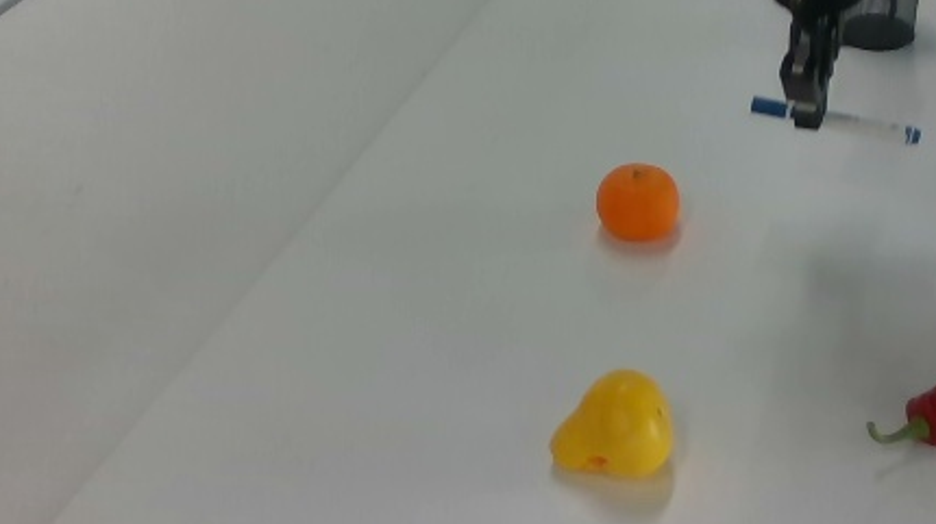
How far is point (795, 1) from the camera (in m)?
1.032
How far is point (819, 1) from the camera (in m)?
1.024
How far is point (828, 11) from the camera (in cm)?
103.0
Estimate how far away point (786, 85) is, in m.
1.065
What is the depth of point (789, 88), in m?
1.068
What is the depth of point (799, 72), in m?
1.041
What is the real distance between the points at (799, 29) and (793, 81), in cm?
4.1
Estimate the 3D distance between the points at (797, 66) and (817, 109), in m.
0.086
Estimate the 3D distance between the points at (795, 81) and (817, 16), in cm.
5.4
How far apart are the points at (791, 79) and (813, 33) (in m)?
0.039
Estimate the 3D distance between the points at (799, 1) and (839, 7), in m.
0.031
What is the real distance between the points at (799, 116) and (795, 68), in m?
0.086
